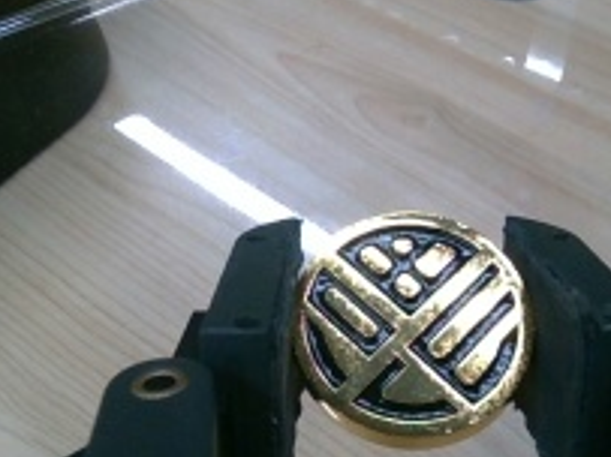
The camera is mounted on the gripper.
How far off is the round gold-and-black knob seen at <413, 326> from the surface at <215, 55> in inches?
7.9 inches
how far away is the surface at <215, 55> from the camera in this shot
Give it in inches.
10.4 inches
Need the farther of the round gold-and-black knob seen at <413, 326> and the surface at <471, 148> from the camera.
The surface at <471, 148>
